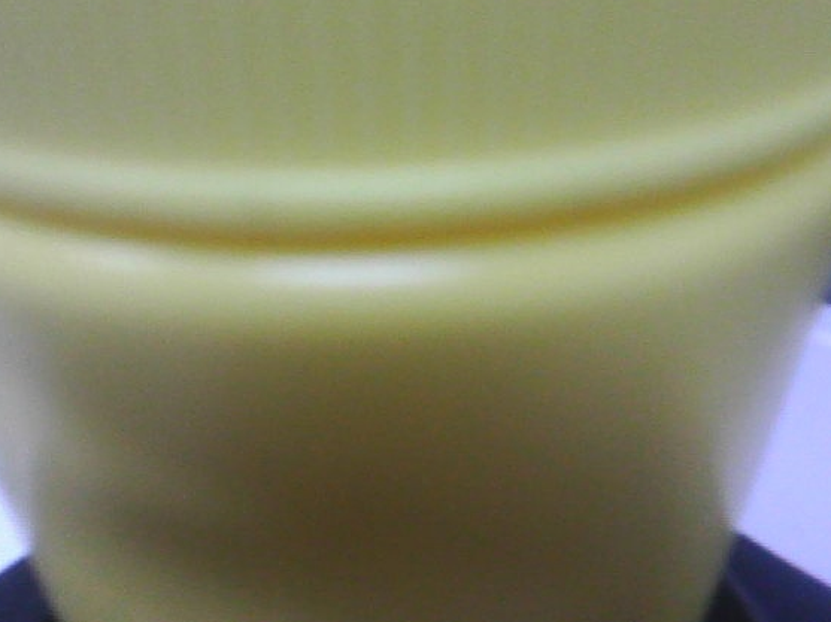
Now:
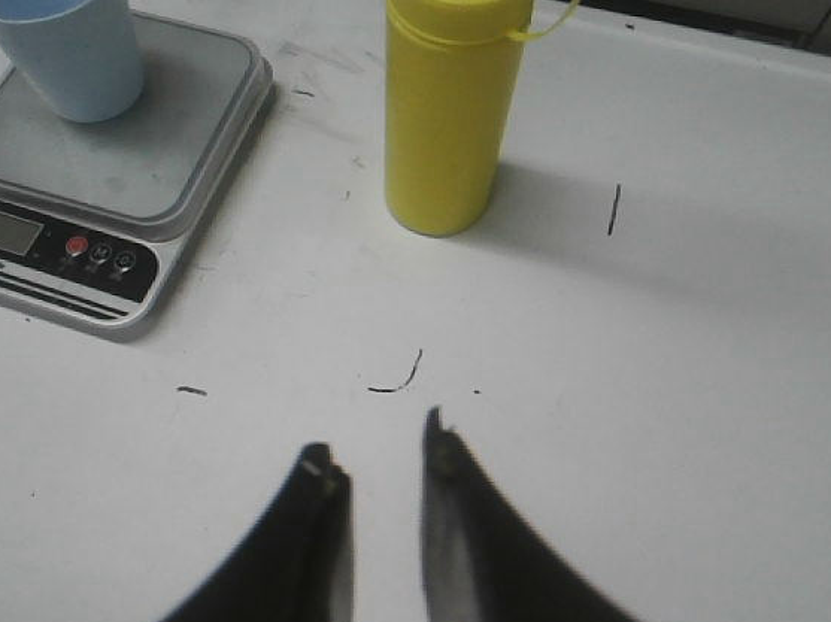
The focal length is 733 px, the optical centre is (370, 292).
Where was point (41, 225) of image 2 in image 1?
out of view
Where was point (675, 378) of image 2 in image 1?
out of view
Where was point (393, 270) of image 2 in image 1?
out of view
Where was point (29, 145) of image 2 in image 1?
out of view
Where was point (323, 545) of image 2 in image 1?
on the gripper
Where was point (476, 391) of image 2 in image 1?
out of view
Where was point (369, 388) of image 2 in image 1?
out of view
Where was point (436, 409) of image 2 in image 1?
out of view
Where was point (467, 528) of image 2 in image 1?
on the gripper
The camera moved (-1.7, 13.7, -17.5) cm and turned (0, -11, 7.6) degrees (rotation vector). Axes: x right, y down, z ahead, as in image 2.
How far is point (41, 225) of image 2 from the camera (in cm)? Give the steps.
Same point in image 1: out of view, so can't triangulate
Depth ≈ 40.3 cm
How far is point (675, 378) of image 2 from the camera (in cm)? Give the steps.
Same point in image 1: out of view, so can't triangulate
Depth ≈ 38.4 cm
